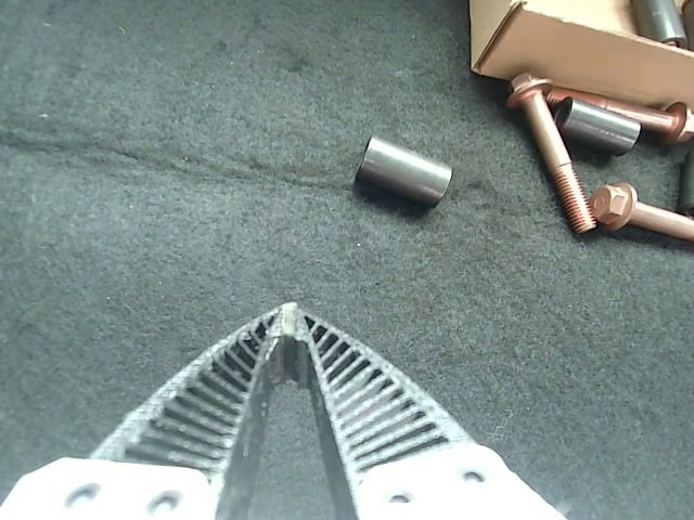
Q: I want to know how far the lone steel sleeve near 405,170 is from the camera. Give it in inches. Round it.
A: 7
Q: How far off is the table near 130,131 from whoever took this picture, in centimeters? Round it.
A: 18
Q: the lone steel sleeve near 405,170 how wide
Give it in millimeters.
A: 17
